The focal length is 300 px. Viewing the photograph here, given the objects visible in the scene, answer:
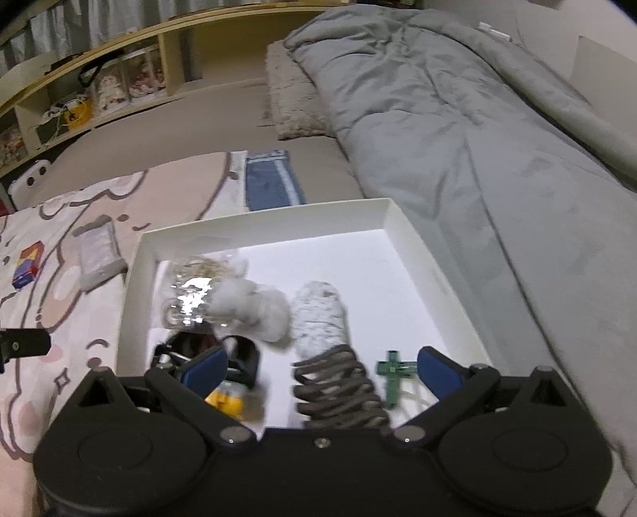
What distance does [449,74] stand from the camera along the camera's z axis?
419mm

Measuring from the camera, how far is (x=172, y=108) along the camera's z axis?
2.423 feet

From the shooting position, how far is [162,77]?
2.483ft

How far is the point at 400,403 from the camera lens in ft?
0.794

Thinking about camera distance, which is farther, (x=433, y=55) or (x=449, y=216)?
(x=433, y=55)

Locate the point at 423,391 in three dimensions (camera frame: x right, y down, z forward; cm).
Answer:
(9.0, 10.7, 25.0)

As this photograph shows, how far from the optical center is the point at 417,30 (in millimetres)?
516

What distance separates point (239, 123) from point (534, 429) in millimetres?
794

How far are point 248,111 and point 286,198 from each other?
1.536 ft

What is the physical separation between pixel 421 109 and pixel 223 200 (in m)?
0.352

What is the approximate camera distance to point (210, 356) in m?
0.110

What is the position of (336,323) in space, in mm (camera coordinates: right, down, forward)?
(9, 41, 252)

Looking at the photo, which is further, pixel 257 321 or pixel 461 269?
pixel 461 269

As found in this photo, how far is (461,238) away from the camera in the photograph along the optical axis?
0.956ft

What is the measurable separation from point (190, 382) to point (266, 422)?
15.9 centimetres

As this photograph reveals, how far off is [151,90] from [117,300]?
3.026 ft

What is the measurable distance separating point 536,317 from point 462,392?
0.199 m

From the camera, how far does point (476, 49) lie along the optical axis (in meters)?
0.433

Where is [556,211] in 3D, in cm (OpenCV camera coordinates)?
(21.9, -6.1, 21.3)

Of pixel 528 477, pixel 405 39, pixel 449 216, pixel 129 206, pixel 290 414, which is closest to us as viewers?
pixel 528 477

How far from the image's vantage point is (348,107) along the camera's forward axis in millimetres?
464

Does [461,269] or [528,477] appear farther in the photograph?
[461,269]

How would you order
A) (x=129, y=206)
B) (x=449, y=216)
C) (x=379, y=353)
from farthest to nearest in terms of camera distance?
(x=129, y=206) → (x=449, y=216) → (x=379, y=353)
